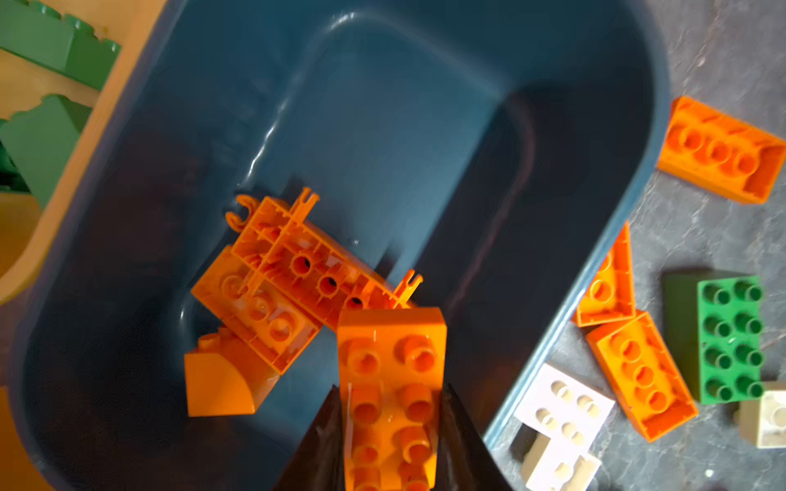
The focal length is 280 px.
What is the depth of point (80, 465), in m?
0.103
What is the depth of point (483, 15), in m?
0.123
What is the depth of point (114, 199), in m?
0.099
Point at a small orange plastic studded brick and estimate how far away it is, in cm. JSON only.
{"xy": [626, 343], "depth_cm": 15.8}
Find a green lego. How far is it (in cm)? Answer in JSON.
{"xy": [710, 300], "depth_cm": 14.4}
